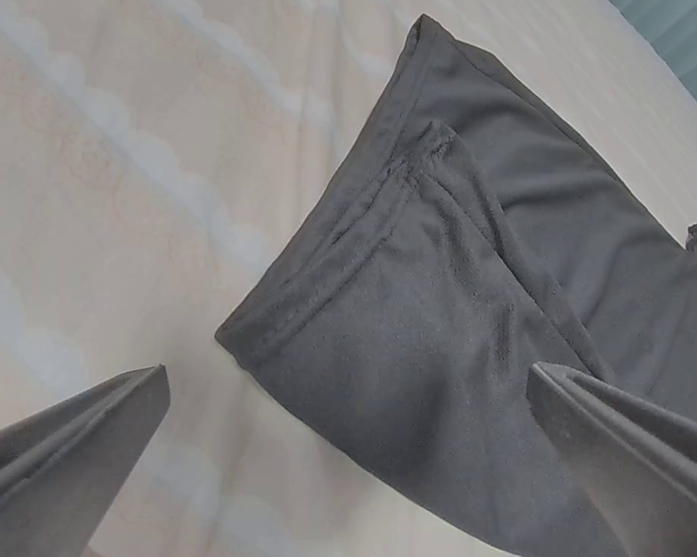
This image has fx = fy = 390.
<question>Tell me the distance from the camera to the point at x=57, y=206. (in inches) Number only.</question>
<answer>4.6</answer>
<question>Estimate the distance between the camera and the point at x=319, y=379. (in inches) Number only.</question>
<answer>5.7</answer>
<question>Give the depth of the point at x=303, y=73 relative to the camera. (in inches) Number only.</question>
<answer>7.5</answer>
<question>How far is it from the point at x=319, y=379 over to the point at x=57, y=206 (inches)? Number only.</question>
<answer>4.4</answer>
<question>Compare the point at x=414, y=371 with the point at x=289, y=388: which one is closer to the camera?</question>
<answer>point at x=289, y=388</answer>
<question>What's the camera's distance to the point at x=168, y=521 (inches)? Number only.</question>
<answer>4.5</answer>
